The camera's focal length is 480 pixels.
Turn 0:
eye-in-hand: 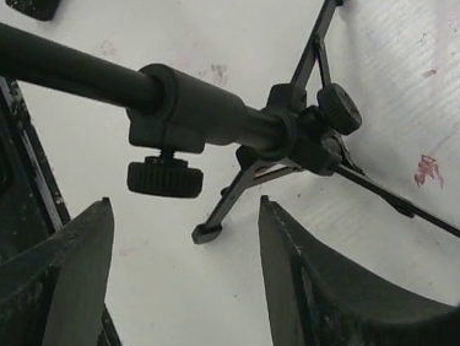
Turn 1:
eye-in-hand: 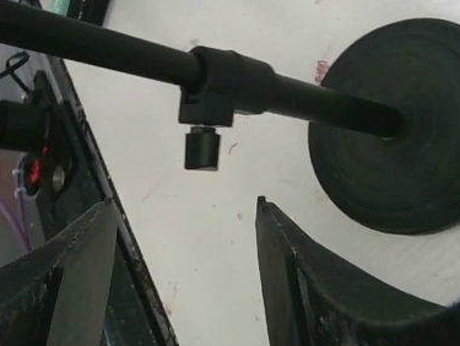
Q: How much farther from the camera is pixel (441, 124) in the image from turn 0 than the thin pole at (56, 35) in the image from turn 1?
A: 11.2 centimeters.
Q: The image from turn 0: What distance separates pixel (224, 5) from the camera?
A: 31.7 centimeters.
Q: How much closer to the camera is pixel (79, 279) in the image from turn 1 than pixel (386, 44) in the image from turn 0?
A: 15.9 centimeters.
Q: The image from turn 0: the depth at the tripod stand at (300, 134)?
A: 19.5 centimeters.
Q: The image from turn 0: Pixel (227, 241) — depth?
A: 30.3 centimeters.
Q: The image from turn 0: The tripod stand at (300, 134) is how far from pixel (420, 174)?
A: 8.7 centimeters.
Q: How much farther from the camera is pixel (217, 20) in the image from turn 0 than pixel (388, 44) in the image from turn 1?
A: 5.7 centimeters.
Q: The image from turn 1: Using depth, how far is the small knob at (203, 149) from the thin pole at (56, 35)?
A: 6.1 centimeters.
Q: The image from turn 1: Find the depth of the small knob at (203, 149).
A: 16.8 centimeters.
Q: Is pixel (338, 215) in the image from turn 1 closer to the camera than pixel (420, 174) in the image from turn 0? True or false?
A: False.
